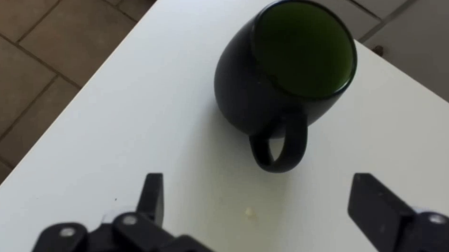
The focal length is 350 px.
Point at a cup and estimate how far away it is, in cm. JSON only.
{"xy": [284, 73], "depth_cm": 26.2}
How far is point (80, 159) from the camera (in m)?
0.313
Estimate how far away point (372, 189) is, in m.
0.140
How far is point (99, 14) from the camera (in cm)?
116.4
